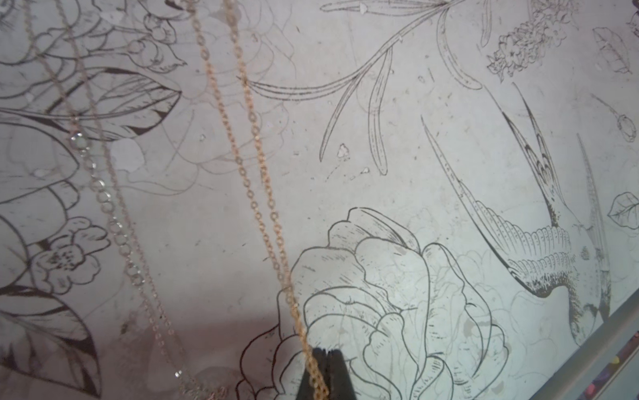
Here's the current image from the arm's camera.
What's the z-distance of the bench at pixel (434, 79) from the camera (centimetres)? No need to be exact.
15 centimetres.
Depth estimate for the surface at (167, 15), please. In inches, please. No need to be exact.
5 inches.
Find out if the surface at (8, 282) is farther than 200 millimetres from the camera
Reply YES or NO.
NO.
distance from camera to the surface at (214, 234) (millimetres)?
110 millimetres.
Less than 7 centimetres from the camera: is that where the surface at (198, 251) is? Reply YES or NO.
NO.
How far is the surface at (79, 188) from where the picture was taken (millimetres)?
100 millimetres.
